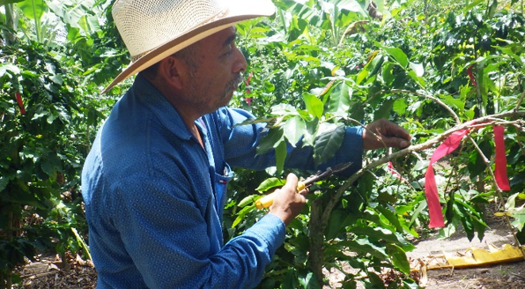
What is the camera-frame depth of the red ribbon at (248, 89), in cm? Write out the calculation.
Edge pixels: (251, 71), (249, 106)
Actual size across the line of sight: about 23.1 cm
Apparent size = sqrt((251 - 249)^2 + (106 - 71)^2) = 35 px
Focal length: about 540 px
Distance = focal length * actual size / apparent size = 540 * 23.1 / 35 = 356.4 cm
